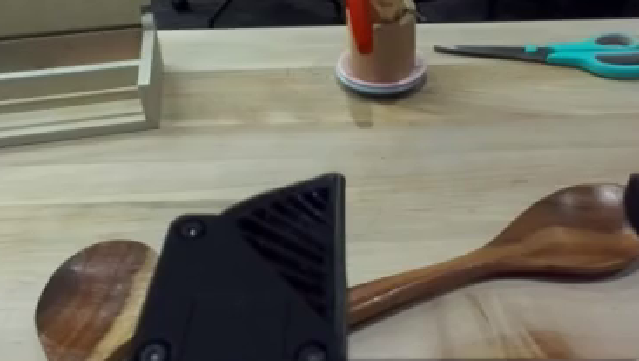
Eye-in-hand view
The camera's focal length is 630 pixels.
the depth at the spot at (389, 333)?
35.9 cm
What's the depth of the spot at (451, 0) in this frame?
247.2 cm
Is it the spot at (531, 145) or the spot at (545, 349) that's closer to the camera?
The spot at (545, 349)
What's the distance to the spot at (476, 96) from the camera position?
53.6 cm
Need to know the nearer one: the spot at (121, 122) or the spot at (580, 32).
The spot at (121, 122)
